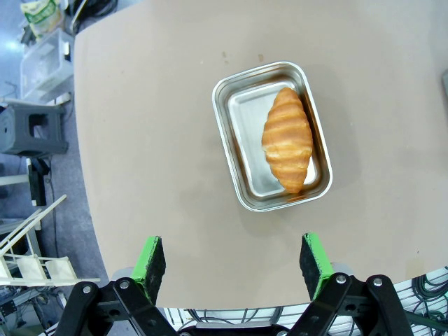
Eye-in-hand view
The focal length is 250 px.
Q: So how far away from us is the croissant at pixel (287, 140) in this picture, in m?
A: 0.322
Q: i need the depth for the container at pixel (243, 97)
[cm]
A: 37.2
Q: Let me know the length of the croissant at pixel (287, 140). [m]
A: 0.129
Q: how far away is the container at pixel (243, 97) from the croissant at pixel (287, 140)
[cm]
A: 10.2
